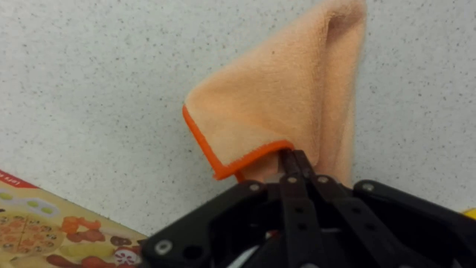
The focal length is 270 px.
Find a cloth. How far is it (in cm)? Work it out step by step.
Pixel: (272, 104)
Edges: (196, 87), (354, 92)
Size in pixels = √((354 - 196)² + (92 - 87)²) = 158 px
Real size ≈ 11.6 cm
Distance = focal length · real size / size in pixels = 270 · 11.6 / 158 = 19.8 cm
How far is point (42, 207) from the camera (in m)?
0.231
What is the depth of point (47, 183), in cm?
24.7
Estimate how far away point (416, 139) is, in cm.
22.0
